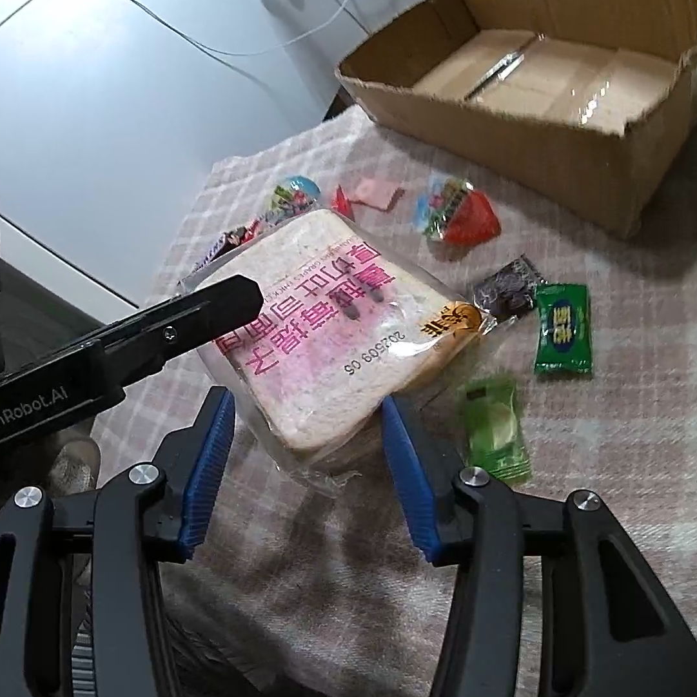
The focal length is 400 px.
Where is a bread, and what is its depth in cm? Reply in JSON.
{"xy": [337, 337], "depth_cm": 13.3}
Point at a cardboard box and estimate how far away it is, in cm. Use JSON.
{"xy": [574, 84], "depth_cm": 19.0}
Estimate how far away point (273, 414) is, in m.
0.12
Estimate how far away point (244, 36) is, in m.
0.58
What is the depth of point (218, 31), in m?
0.54
